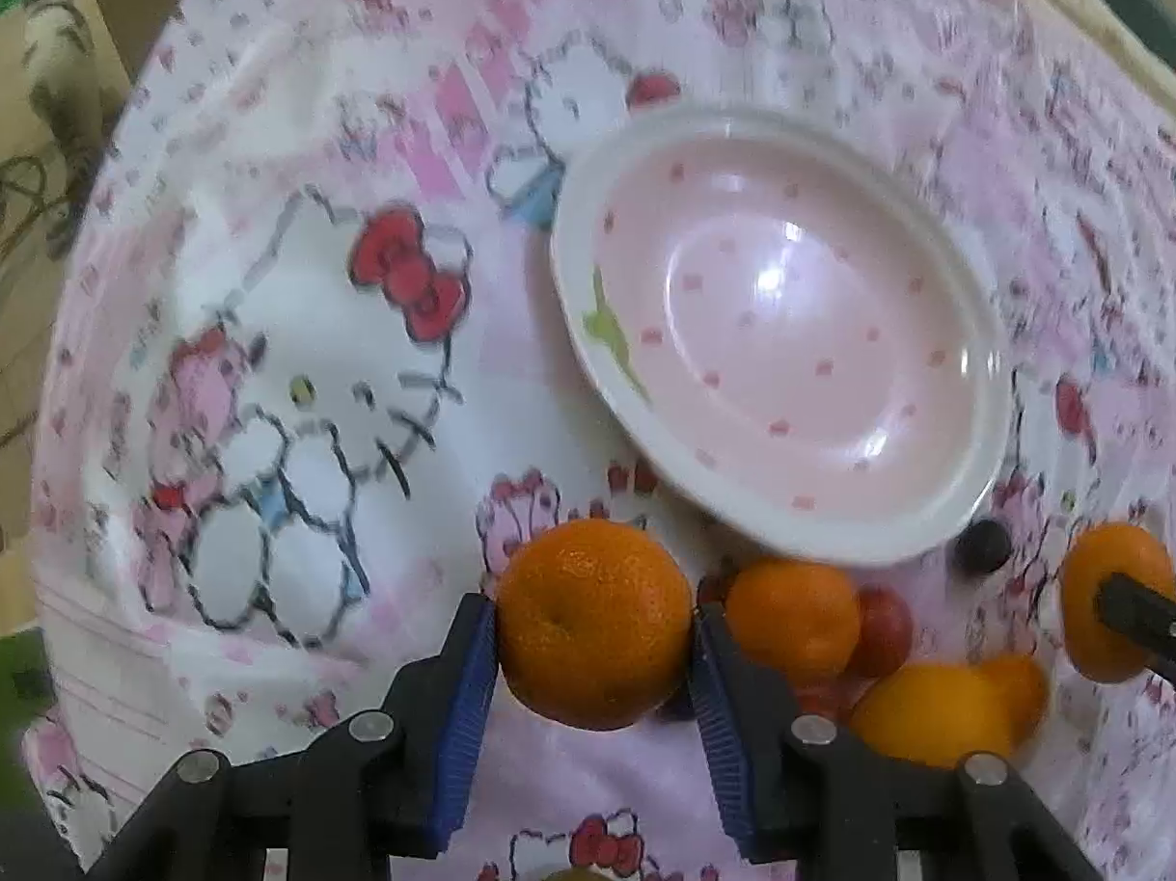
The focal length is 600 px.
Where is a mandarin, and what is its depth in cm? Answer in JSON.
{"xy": [595, 618], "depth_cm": 10.8}
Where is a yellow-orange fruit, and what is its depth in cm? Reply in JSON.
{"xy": [937, 710], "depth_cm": 14.7}
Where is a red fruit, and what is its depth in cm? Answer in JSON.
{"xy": [884, 628], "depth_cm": 17.5}
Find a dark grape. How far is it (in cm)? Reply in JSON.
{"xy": [980, 544], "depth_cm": 20.1}
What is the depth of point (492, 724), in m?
0.15
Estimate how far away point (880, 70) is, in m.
0.29
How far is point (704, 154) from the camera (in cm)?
22.4
